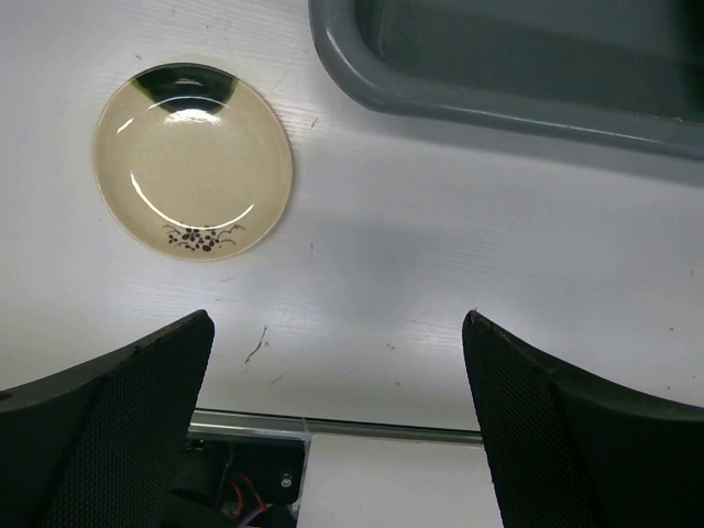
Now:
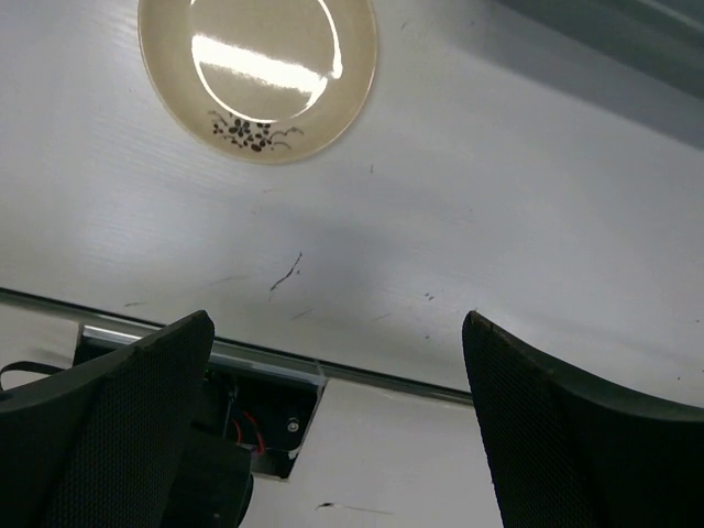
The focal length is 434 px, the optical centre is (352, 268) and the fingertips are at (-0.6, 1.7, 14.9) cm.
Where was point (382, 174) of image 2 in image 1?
[321, 248]
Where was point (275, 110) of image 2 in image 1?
[219, 216]
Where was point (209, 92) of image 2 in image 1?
[160, 215]
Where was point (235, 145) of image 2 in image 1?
[189, 249]
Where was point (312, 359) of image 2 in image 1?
[299, 417]
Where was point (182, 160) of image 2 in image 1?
[148, 268]
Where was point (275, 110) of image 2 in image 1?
[219, 215]
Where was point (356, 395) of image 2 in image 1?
[342, 446]
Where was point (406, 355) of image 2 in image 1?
[382, 403]
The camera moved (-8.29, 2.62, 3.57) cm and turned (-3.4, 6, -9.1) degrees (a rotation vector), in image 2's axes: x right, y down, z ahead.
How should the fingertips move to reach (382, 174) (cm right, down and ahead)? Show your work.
Same point in image 1: (321, 248)
Lens distortion: small
With the camera's turn undone = (321, 248) rotated by (3.4, -6, 9.1) degrees = (280, 213)
Shift in x = 280 - 382 = -102 px
Pixels from centre = 280 - 352 = -72 px
Depth = (focal length * move right - pixels from centre * move ahead) / shift = (434 * (-8.29) - (-72) * 3.57) / (-102) = (-3597.86 - (-257.04)) / (-102) = -3340.82 / (-102) = 32.8 cm
Right of the camera = (x - centre x) * depth / focal length = (382 - 352) * 32.8 / 434 = 2.3 cm
Down from the camera = (y - centre y) * depth / focal length = (174 - 268) * 32.8 / 434 = -7.1 cm
Offset = (right, down, depth) - fingertips = (2.3, -7.1, 32.8) - (-0.6, 1.7, 14.9) = (2.9, -8.8, 17.9) cm
If I closed now, would that point be between the fingertips? no
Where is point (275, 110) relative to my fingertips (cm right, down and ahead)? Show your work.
Same point in image 1: (219, 216)
Lens distortion: small
With the camera's turn undone = (219, 216) rotated by (3.4, -6, 9.1) degrees = (179, 162)
Shift in x = 179 - 275 = -96 px
Pixels from centre = 179 - 352 = -173 px
Depth = (focal length * move right - pixels from centre * move ahead) / shift = (434 * (-8.29) - (-173) * 3.57) / (-96) = (-3597.86 - (-617.61)) / (-96) = -2980.25 / (-96) = 31.0 cm
Right of the camera = (x - centre x) * depth / focal length = (275 - 352) * 31.0 / 434 = -5.5 cm
Down from the camera = (y - centre y) * depth / focal length = (110 - 268) * 31.0 / 434 = -11.3 cm
Offset = (right, down, depth) - fingertips = (-5.5, -11.3, 31.0) - (-0.6, 1.7, 14.9) = (-4.9, -13.0, 16.1) cm
If I closed now, would that point be between the fingertips? no
